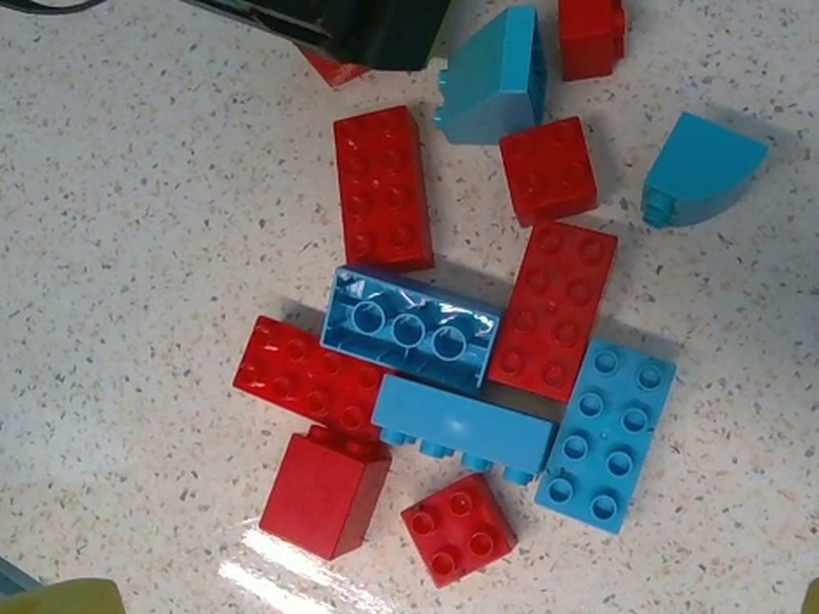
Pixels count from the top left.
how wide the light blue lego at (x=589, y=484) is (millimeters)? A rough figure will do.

31

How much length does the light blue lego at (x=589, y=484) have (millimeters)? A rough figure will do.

62

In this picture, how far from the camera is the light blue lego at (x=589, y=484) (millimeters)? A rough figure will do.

240

